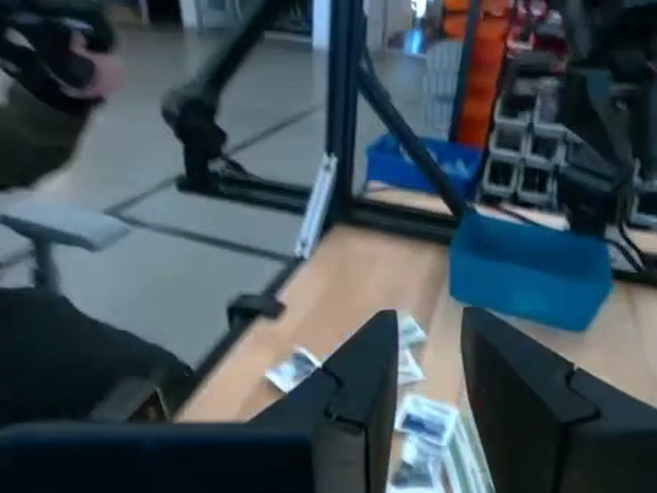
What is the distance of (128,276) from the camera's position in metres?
1.96

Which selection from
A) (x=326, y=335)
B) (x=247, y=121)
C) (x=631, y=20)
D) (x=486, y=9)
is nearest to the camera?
(x=631, y=20)

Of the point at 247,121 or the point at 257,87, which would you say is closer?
the point at 247,121

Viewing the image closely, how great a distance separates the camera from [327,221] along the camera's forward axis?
0.70m

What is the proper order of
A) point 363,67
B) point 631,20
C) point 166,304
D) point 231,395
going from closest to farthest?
point 631,20 < point 231,395 < point 363,67 < point 166,304

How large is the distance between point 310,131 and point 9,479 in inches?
139.77

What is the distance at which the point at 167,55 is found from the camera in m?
5.45

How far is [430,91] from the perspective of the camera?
2.55 m

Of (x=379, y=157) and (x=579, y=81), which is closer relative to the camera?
(x=579, y=81)

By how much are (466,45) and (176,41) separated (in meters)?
4.24

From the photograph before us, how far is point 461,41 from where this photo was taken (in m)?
2.33

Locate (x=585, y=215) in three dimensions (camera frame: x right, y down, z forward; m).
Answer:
(0.343, -0.041, 0.587)

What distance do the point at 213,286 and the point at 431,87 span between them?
1587 mm

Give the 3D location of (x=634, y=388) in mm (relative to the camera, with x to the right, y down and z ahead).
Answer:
(307, 143, 434)

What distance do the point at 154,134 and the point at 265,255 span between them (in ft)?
5.96

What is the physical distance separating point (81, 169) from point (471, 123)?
2.23m

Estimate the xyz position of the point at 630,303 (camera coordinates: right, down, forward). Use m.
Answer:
(0.387, 0.073, 0.556)

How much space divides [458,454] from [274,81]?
15.289ft

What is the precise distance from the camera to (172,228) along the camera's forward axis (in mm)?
2292

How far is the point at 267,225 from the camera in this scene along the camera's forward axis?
7.695 feet

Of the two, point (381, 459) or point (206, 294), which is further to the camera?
point (206, 294)

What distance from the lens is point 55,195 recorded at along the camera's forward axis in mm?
2561

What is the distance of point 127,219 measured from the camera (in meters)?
2.36
